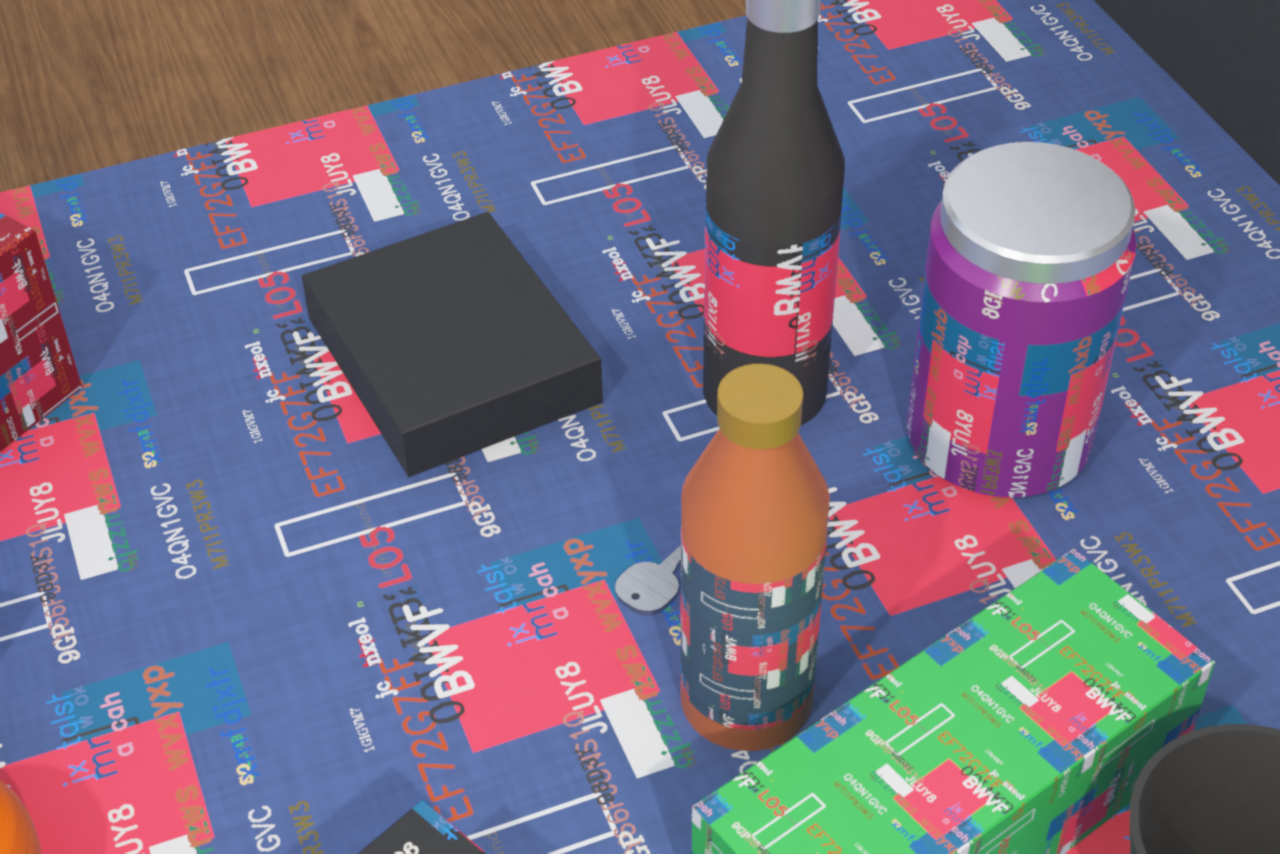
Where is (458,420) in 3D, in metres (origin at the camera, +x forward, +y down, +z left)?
(0.899, -0.003, 0.083)

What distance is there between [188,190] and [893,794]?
1.815 ft

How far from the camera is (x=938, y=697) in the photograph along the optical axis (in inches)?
28.88

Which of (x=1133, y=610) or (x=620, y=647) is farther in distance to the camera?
(x=620, y=647)

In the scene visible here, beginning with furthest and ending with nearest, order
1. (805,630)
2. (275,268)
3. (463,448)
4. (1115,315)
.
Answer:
(275,268)
(463,448)
(1115,315)
(805,630)

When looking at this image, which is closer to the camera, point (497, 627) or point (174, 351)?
point (497, 627)

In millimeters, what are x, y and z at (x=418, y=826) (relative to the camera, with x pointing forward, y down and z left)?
(702, 143, 79)

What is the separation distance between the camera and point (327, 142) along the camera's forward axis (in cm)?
108.7

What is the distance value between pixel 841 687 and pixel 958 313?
0.541 ft

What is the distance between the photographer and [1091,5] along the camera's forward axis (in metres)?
1.173

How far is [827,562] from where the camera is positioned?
86.9 cm

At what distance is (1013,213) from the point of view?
81.2cm

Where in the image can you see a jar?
(1019, 317)

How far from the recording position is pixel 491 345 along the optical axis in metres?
0.926

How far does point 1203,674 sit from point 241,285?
52.0cm

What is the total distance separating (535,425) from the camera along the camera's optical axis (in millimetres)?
927

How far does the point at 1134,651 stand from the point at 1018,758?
0.070 meters

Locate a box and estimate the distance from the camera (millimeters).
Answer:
[452,342], 927 millimeters

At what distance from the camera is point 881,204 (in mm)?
1044
